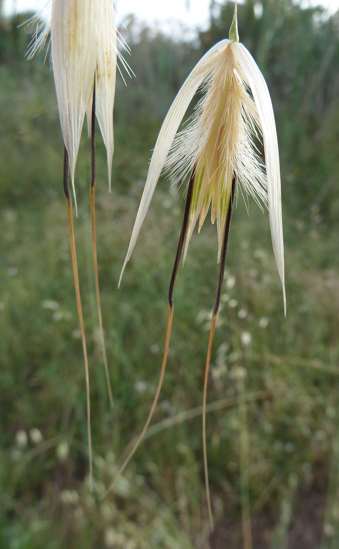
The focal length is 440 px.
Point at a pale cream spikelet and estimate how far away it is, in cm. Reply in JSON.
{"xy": [216, 169], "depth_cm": 6.4}
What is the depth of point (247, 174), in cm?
6.4
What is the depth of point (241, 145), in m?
0.06
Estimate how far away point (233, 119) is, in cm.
6.2
